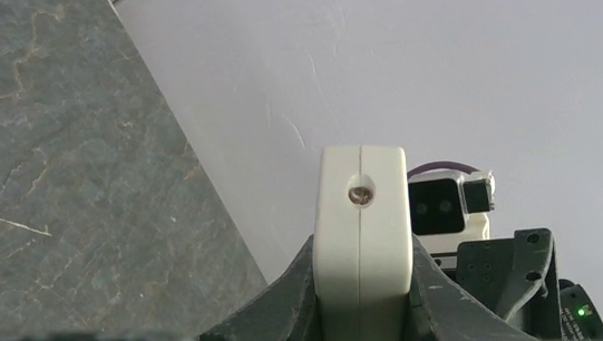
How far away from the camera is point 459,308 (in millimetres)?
85

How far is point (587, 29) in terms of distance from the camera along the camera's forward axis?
0.686 m

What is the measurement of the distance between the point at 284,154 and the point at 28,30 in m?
0.394

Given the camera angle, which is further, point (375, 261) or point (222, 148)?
point (222, 148)

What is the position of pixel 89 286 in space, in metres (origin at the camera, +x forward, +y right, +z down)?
(0.533, -0.218, 0.122)

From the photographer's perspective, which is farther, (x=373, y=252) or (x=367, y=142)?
(x=367, y=142)

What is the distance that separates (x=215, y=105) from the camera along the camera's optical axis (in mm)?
867

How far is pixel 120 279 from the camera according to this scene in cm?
57.4

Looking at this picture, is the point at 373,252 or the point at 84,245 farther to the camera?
the point at 84,245

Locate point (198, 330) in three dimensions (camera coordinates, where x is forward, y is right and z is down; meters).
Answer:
(0.644, -0.131, 0.208)

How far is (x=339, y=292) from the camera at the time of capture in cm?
10.6

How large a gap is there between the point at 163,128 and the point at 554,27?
63.0cm

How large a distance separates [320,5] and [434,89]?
0.757 ft

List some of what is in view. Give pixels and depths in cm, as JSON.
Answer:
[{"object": "remote", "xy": [363, 249], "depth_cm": 10.2}]

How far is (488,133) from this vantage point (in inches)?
29.61

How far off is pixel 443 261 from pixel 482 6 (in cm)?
54.9

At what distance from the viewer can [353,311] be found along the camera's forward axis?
0.357ft

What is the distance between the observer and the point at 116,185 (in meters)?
0.643
